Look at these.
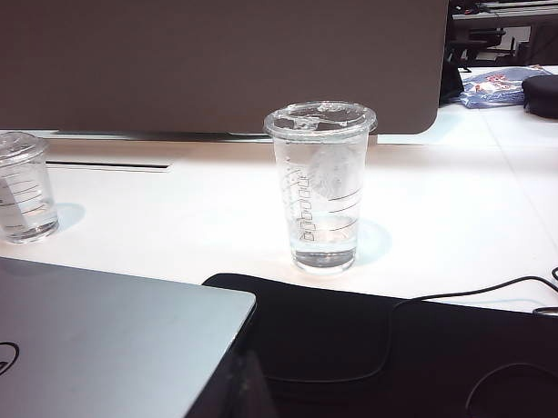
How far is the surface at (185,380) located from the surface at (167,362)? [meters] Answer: 0.022
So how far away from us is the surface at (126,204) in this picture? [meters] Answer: 0.573
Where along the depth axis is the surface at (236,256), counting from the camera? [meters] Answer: 0.440
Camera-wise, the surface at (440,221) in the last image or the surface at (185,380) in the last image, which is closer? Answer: surface at (185,380) in the last image
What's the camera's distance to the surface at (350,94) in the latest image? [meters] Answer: 0.686
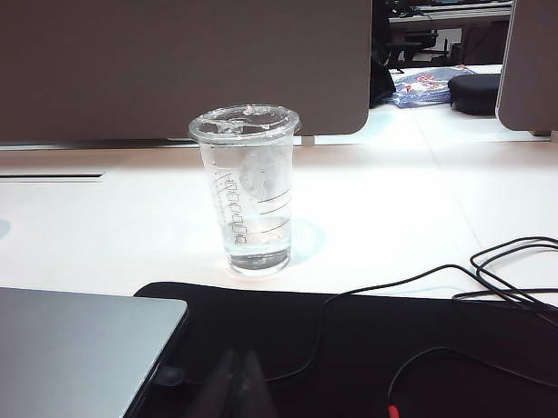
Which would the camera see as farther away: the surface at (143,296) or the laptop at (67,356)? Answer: surface at (143,296)
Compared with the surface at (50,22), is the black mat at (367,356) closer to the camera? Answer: yes
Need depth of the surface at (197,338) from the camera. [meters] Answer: 0.320
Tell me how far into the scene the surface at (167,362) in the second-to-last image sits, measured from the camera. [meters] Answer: 0.281
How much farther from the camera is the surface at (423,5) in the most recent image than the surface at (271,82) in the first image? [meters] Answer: 3.119
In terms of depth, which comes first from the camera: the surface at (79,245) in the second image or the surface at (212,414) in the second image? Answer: surface at (212,414) in the second image
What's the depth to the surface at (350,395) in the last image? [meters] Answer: 0.268
